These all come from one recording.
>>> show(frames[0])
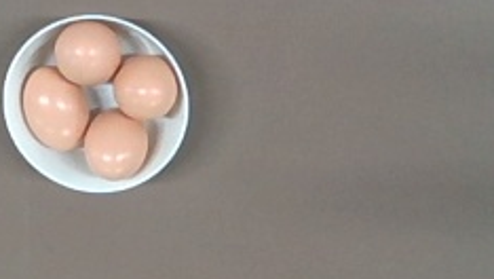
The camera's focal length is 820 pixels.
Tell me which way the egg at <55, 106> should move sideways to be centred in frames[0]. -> Right.
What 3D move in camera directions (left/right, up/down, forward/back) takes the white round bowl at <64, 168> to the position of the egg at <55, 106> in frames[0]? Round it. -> 0cm left, 4cm up and 2cm back.
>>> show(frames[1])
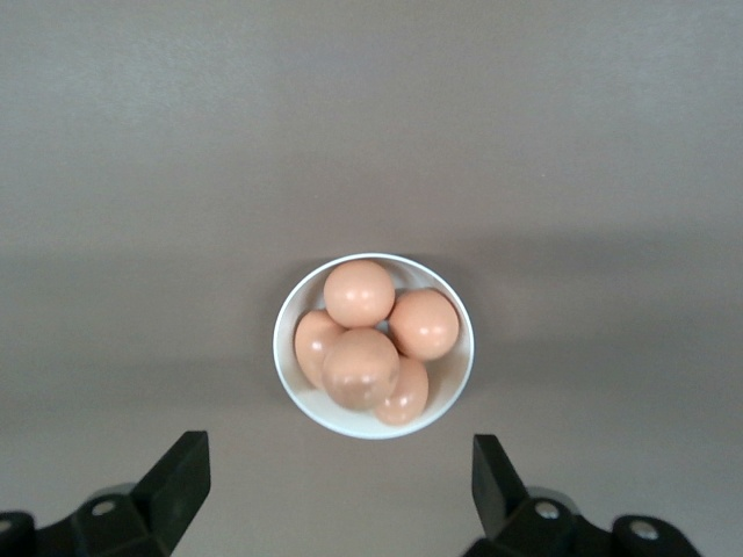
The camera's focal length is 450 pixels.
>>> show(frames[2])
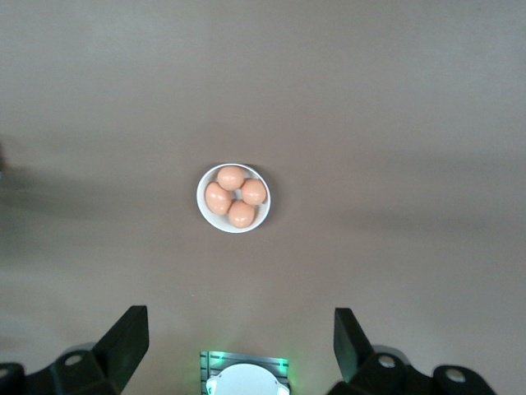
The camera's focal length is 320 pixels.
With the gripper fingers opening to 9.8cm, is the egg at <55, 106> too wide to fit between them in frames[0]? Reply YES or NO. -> NO.
